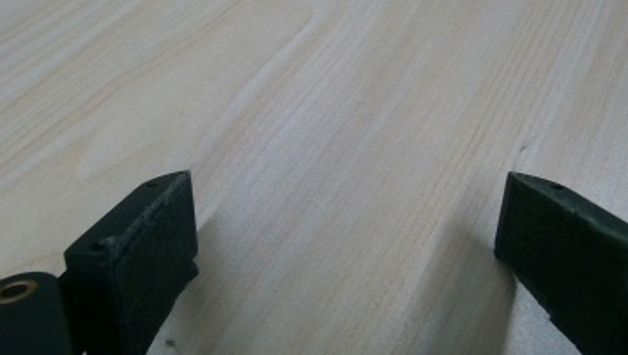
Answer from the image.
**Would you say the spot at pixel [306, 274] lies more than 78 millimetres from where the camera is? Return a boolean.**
true

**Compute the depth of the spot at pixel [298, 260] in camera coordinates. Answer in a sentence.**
The range from the camera to the spot at pixel [298, 260] is 102 millimetres.

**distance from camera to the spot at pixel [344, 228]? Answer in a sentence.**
The range from the camera to the spot at pixel [344, 228] is 106 millimetres.

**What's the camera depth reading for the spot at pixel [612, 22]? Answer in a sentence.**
The spot at pixel [612, 22] sits 145 millimetres from the camera.

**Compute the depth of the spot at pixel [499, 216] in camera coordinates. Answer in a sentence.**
By my estimate, the spot at pixel [499, 216] is 98 millimetres from the camera.

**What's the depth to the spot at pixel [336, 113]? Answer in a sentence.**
The range from the camera to the spot at pixel [336, 113] is 123 millimetres.

